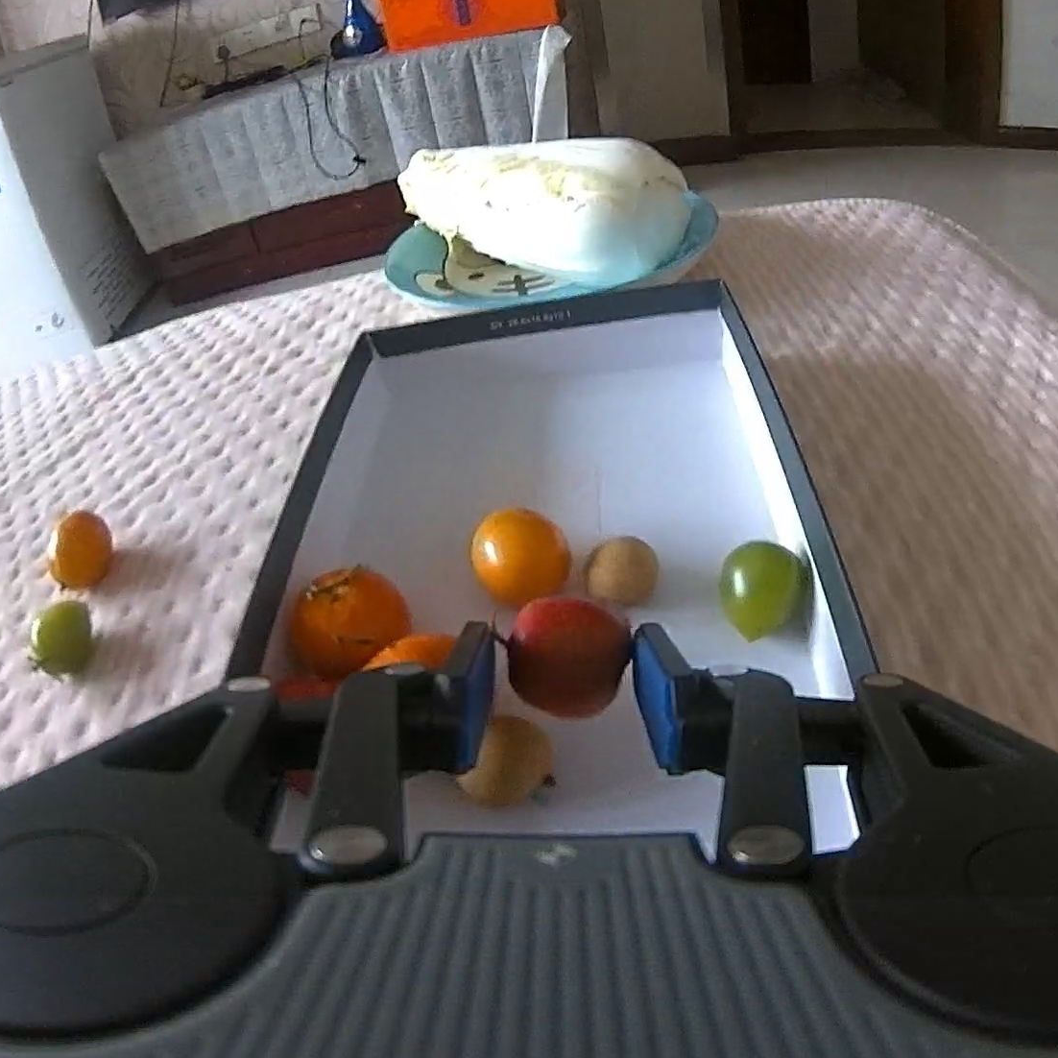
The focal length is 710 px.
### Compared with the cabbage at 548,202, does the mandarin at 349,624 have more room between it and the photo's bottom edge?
no

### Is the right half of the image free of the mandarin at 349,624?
yes

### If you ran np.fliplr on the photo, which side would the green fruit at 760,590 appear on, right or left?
left

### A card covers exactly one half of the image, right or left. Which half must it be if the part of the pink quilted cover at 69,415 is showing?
right

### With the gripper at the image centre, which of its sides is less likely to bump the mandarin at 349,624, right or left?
right

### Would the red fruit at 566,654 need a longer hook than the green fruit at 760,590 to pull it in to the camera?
no

